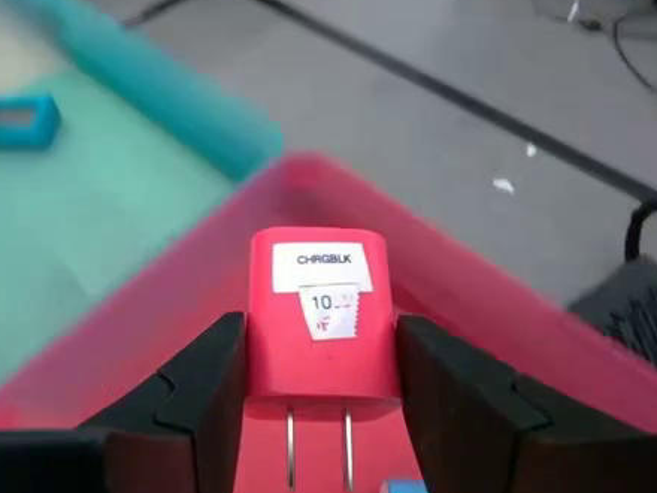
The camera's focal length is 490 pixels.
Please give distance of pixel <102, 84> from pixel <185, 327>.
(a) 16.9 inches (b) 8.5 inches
b
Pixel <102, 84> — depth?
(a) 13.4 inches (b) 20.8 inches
a
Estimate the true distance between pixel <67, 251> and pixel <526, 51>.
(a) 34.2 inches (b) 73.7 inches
b
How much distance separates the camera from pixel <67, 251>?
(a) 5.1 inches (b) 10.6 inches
b
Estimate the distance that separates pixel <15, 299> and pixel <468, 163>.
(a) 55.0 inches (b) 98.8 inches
a
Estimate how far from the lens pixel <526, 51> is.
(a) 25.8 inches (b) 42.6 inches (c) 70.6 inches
c
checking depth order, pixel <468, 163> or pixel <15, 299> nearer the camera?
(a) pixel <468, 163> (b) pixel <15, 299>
b
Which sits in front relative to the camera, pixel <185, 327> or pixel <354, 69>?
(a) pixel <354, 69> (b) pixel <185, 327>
b
